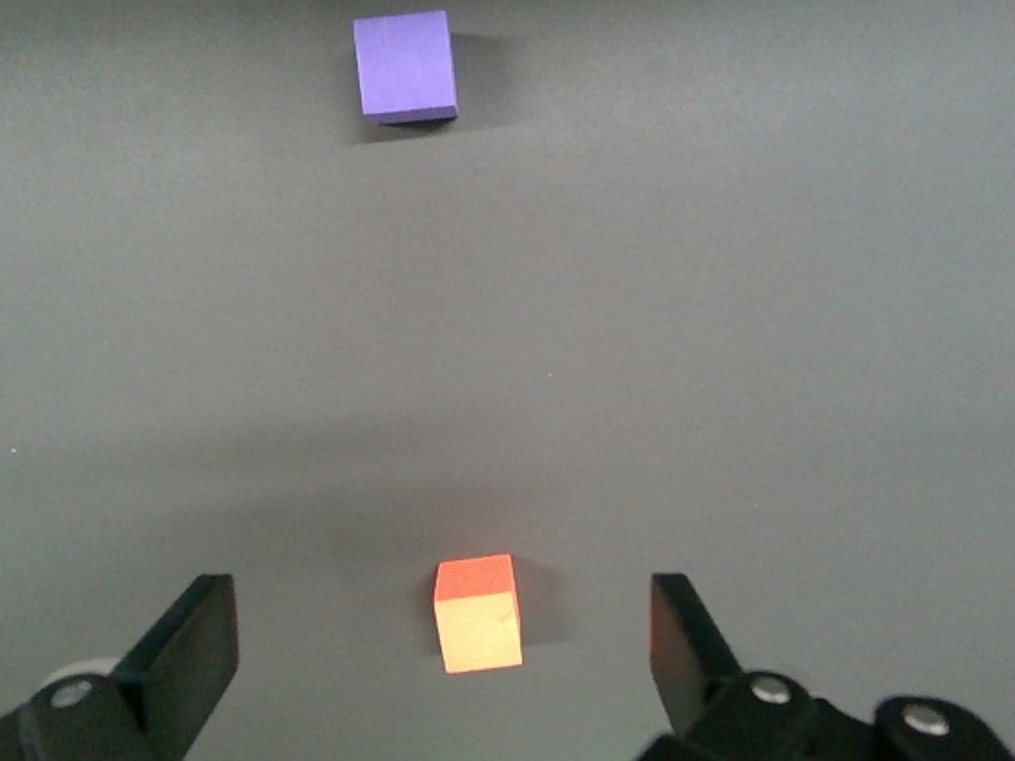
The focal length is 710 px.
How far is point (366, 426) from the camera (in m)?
0.562
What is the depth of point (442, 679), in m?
0.603
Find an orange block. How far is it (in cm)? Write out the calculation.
Pixel: (477, 606)
Edge pixels: (470, 558), (484, 668)
Size in pixels = √((484 - 470)² + (668 - 558)²) = 111 px
Actual size ≈ 8.3 cm
Distance from the camera = focal length × actual size / size in pixels = 710 × 8.3 / 111 = 53.1 cm
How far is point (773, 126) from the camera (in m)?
0.514
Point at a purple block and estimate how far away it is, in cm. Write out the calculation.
Pixel: (404, 50)
Edge pixels: (399, 14), (411, 121)
Size in pixels = √((411 - 399)² + (121 - 14)²) = 108 px
Actual size ≈ 6.6 cm
Distance from the camera = focal length × actual size / size in pixels = 710 × 6.6 / 108 = 43.4 cm
